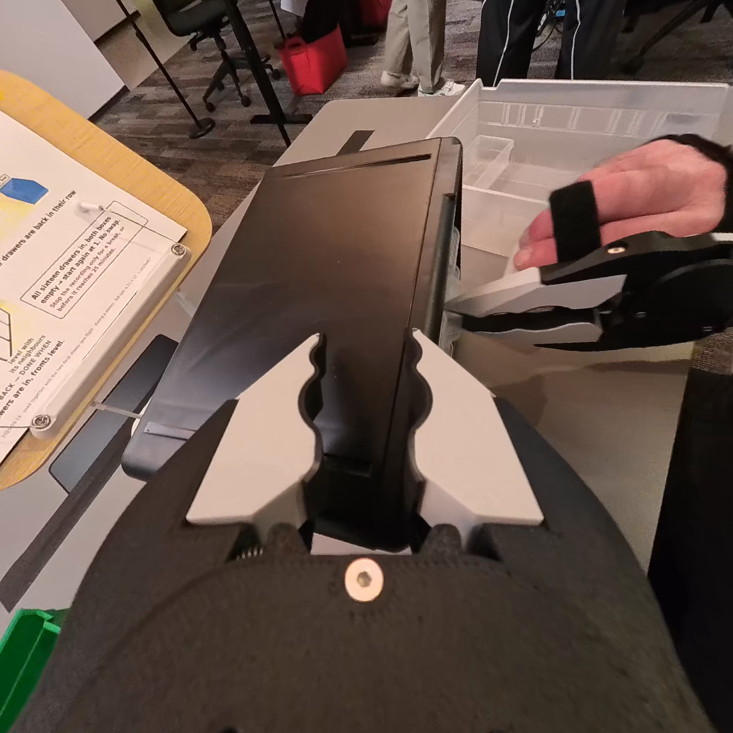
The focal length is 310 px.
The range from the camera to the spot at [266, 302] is 19 cm.
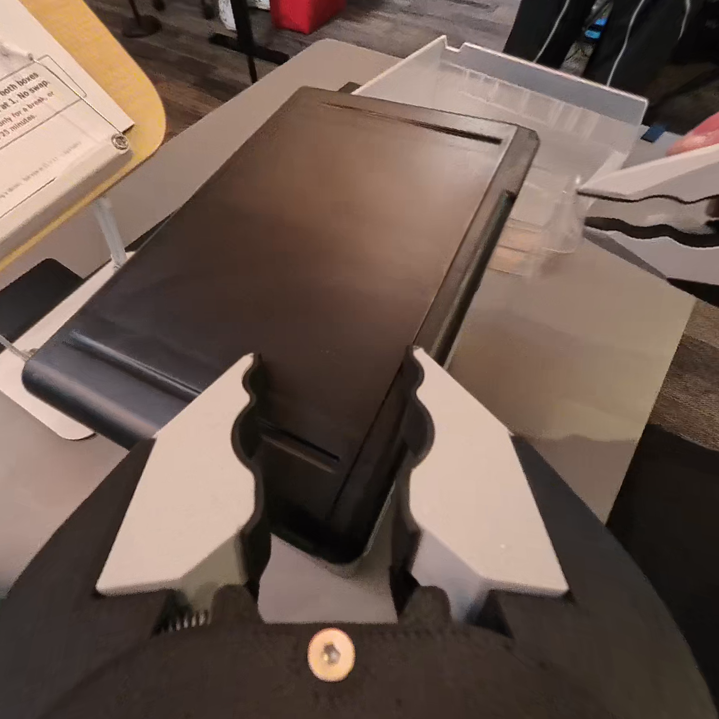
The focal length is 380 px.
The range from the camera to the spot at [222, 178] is 22 cm.
